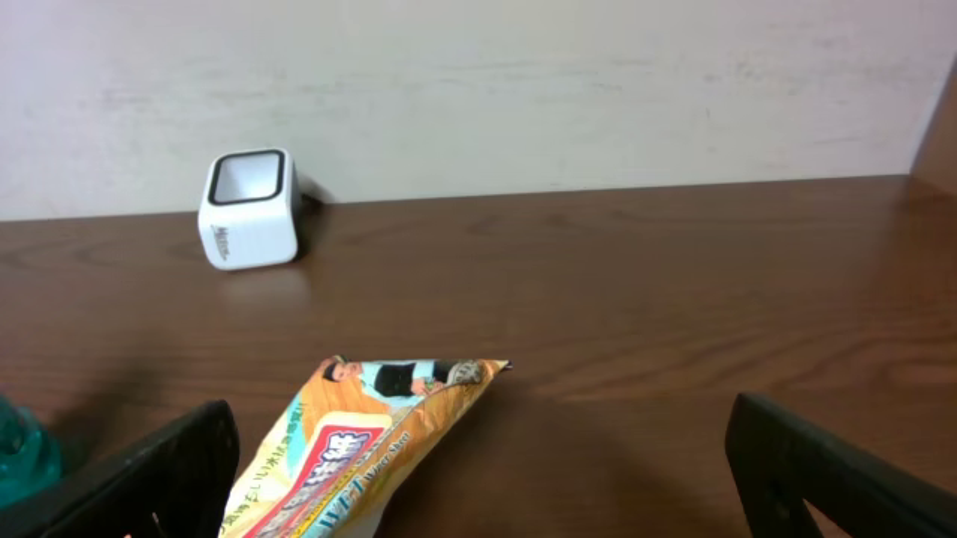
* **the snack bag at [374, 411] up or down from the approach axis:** down
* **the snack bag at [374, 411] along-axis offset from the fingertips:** 13 centimetres
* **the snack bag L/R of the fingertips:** left
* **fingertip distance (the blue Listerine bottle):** 30 centimetres
